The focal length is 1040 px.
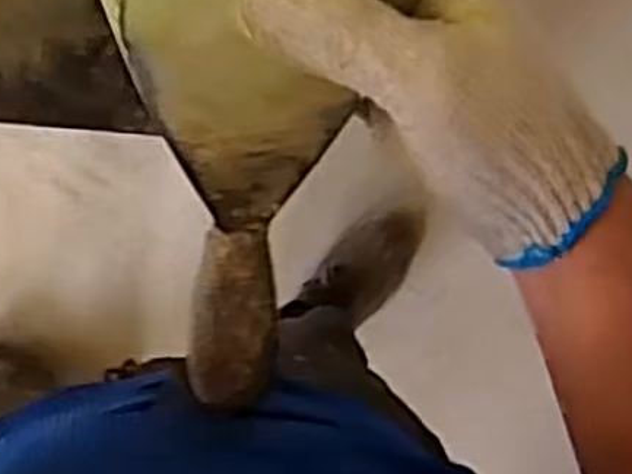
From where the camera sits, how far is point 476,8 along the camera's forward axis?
0.303 metres

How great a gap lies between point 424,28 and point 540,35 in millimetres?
1156

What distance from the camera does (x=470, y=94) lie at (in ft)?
0.959

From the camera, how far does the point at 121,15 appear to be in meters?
0.299

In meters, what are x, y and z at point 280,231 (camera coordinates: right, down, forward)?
(-0.046, -0.008, 1.429)

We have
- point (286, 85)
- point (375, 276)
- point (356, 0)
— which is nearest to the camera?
point (356, 0)

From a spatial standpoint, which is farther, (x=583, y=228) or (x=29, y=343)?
(x=29, y=343)

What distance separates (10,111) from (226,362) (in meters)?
0.130

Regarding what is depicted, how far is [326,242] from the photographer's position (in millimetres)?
1418

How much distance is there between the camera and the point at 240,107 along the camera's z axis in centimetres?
32.6

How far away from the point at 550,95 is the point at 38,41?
14.6cm

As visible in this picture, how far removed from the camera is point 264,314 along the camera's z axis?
1.217ft

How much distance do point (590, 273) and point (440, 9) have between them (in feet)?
0.314

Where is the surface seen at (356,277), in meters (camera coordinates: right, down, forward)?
(0.054, 0.053, 1.361)

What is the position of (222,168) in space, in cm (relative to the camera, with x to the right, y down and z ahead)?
(-3.0, -2.2, 33.9)

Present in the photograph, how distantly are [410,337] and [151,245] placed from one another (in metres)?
0.360

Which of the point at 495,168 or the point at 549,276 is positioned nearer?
the point at 495,168

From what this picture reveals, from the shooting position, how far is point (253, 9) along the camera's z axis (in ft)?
0.958

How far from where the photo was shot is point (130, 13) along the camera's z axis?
300 millimetres

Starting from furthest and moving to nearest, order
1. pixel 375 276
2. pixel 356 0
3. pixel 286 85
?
pixel 375 276 > pixel 286 85 > pixel 356 0

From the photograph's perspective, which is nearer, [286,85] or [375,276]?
[286,85]

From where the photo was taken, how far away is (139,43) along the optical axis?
1.006 feet
